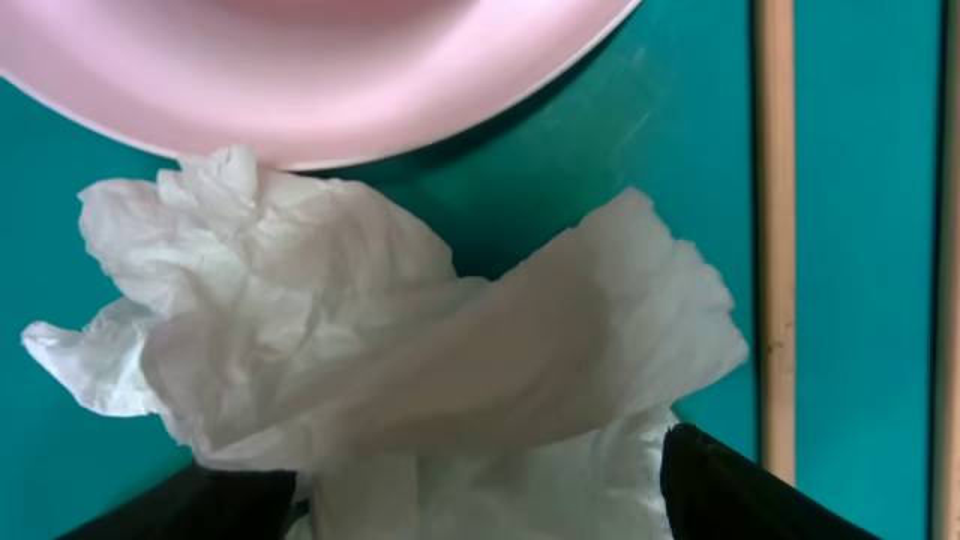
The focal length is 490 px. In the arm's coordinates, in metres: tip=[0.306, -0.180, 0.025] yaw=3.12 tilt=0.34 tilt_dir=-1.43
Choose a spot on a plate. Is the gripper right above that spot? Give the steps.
Plate: pixel (300, 75)
Going straight down, the gripper lands at: (483, 391)
Error right in the picture ≈ -0.041 m
Error up in the picture ≈ 0.074 m
Picture right, in the arm's axes = (cos(yaw), sin(yaw)) = (cos(3.12), sin(3.12)) = (-1.000, 0.022)
Picture up, in the arm's axes = (-sin(yaw), cos(yaw)) = (-0.022, -1.000)
Move = error right × picture right + error up × picture up = -0.041 × (-1.000, 0.022) + 0.074 × (-0.022, -1.000) = (0.039, -0.075) m
New position = tip + move = (0.306, -0.180) + (0.039, -0.075) = (0.345, -0.255) m
Distance to move = √(0.039² + (-0.075)²) = 0.085 m
Lined up (within 0.02 m)? 0.085 ≥ 0.02, so no
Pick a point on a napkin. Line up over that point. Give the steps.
Napkin: pixel (405, 360)
Going straight down, the gripper lands at: (483, 391)
Error right in the picture ≈ -0.008 m
Error up in the picture ≈ 0.023 m
Picture right, in the arm's axes = (cos(yaw), sin(yaw)) = (cos(3.12), sin(3.12)) = (-1.000, 0.022)
Picture up, in the arm's axes = (-sin(yaw), cos(yaw)) = (-0.022, -1.000)
Move = error right × picture right + error up × picture up = -0.008 × (-1.000, 0.022) + 0.023 × (-0.022, -1.000) = (0.007, -0.023) m
New position = tip + move = (0.306, -0.180) + (0.007, -0.023) = (0.313, -0.203) m
Distance to move = √(0.007² + (-0.023)²) = 0.024 m
Lined up to begin with (within 0.02 m)? 0.024 ≥ 0.02, so no
